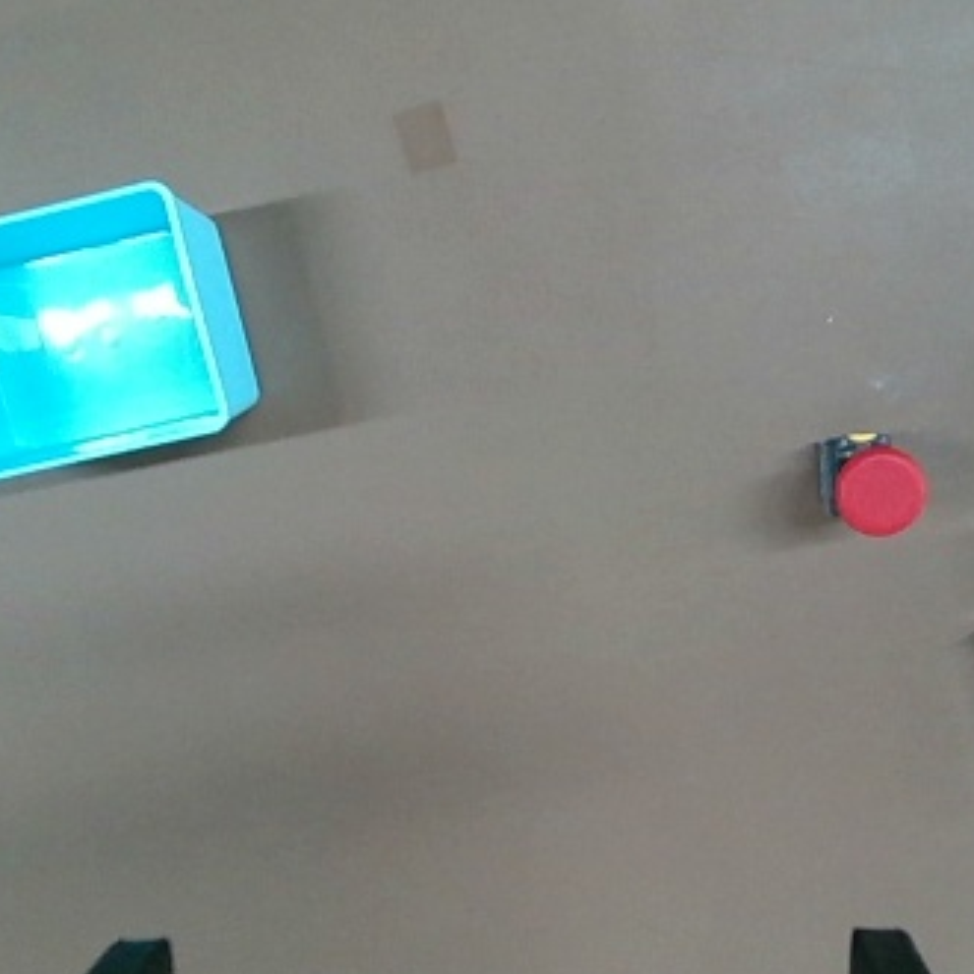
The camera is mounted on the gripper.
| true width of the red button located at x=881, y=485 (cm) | 3.9 |
